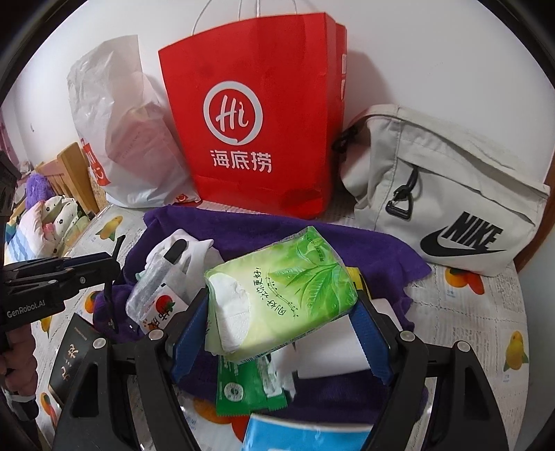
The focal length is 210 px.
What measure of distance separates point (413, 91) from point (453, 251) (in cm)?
23.7

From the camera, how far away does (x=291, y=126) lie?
0.688 feet

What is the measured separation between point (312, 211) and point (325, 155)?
0.084m

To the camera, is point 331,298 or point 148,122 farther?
point 148,122

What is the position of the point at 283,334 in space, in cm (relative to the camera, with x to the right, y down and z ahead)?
(0.1, 4.6, 9.1)

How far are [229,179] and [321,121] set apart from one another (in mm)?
159

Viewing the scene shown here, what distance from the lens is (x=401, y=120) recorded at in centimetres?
17.5

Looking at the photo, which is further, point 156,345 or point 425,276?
point 425,276

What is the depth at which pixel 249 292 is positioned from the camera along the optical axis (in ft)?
0.344

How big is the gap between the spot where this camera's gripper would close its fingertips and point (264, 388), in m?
0.082

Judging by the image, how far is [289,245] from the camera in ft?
0.396

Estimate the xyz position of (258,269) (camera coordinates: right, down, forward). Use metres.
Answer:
(-0.013, 0.018, 0.113)

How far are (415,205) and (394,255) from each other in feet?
0.205

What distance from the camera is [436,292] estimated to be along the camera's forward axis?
0.712 feet

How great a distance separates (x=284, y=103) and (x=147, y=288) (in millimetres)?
253

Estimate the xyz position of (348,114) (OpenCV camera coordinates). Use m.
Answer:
(0.103, -0.189, 0.283)

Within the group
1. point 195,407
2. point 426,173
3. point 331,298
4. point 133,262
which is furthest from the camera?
point 133,262

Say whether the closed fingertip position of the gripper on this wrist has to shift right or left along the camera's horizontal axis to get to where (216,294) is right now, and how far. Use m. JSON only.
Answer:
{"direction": "left", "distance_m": 0.036}

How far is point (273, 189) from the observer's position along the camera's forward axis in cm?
28.0

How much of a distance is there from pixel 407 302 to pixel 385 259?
0.061 m

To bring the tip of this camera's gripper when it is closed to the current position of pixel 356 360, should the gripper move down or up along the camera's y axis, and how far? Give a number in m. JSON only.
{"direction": "down", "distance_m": 0.051}

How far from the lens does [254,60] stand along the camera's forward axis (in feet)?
0.539

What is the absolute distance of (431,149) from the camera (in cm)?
17.3

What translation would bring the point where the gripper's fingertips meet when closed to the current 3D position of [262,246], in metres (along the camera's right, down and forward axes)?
(-0.027, -0.023, 0.144)

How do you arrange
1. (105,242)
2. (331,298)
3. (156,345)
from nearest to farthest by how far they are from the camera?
1. (156,345)
2. (331,298)
3. (105,242)

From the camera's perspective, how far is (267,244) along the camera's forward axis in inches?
10.80

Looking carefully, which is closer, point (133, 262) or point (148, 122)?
point (133, 262)
